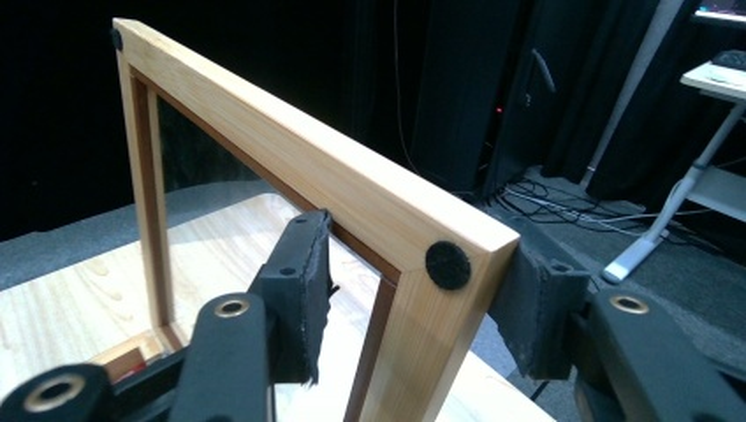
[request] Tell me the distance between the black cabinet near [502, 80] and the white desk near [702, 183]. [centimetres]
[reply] 80.9 cm
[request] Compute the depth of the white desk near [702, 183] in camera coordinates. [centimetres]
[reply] 135.8 cm
